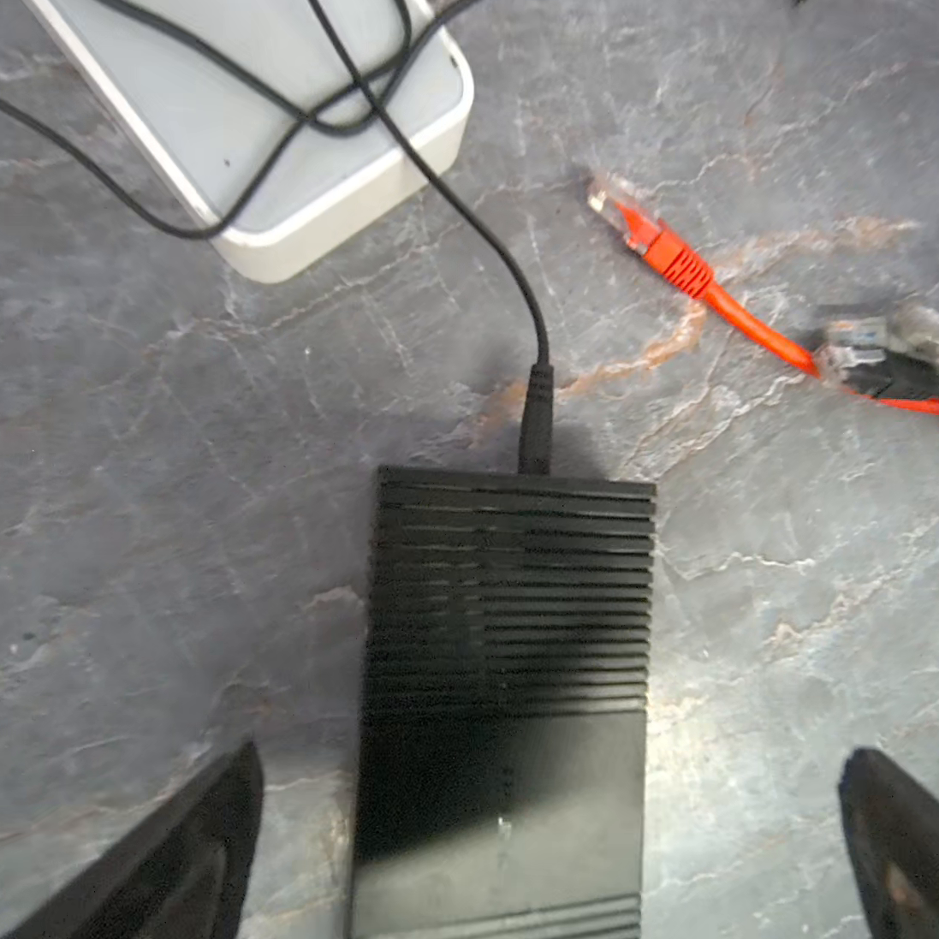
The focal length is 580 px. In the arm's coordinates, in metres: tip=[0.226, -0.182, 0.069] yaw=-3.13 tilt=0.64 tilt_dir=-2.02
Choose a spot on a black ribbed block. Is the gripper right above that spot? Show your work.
Black ribbed block: pixel (499, 857)
Where the gripper would land: (481, 727)
Offset right in the image ≈ 0.005 m
Offset up in the image ≈ -0.026 m
Image right, in the arm's axes = (cos(yaw), sin(yaw)) = (cos(-3.13), sin(-3.13)) = (-1.000, -0.012)
Image up, in the arm's axes = (-sin(yaw), cos(yaw)) = (0.012, -1.000)
Move = offset right × image right + offset up × image up = 0.005 × (-1.000, -0.012) + (-0.026) × (0.012, -1.000) = (-0.005, 0.026) m
Target = tip + move = (0.226, -0.182) + (-0.005, 0.026) = (0.221, -0.156) m
Distance to move = √((-0.005)² + 0.026²) = 0.026 m
Lined up (within 0.02 m)? 0.026 ≥ 0.02, so no
